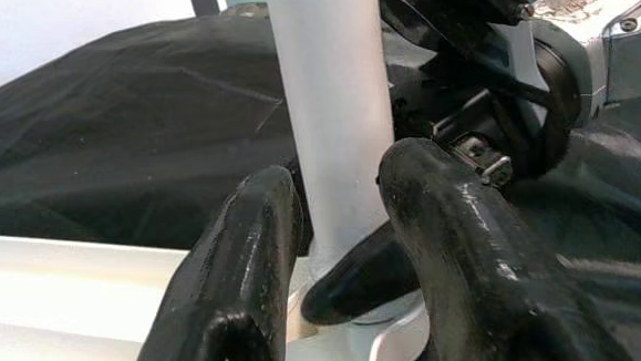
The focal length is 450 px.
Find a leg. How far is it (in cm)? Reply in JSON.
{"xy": [320, 43], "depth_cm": 13.3}
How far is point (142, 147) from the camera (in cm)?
36.8
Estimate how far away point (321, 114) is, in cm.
14.4
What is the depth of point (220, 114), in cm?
39.2
